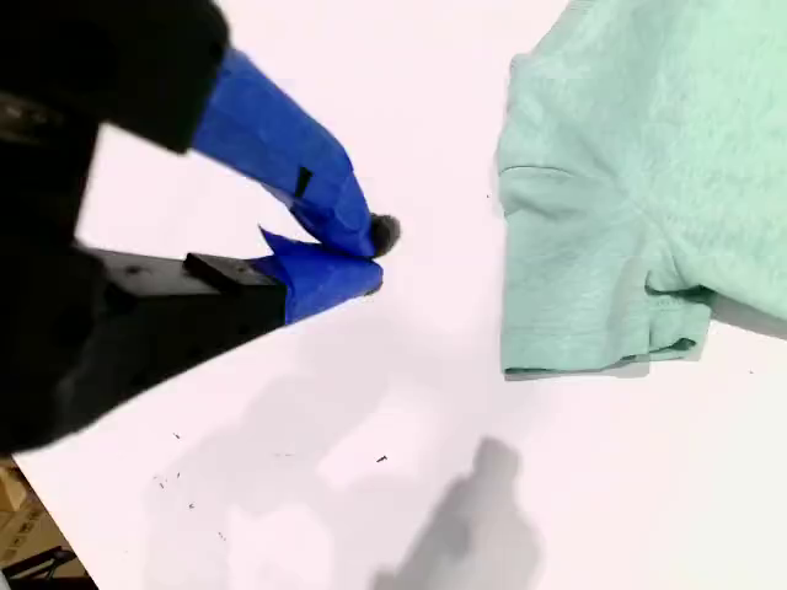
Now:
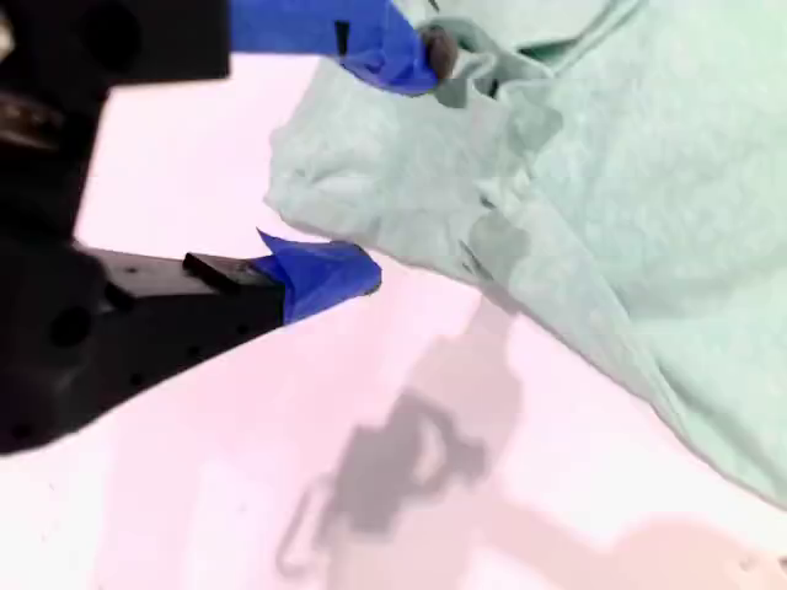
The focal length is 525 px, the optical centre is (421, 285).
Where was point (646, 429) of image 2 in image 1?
out of view
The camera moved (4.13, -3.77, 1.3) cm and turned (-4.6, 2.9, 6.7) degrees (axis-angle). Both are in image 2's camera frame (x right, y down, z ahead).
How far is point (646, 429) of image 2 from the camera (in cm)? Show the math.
Match in image 1: out of view, so can't triangulate
Estimated depth ≈ 13.4 cm
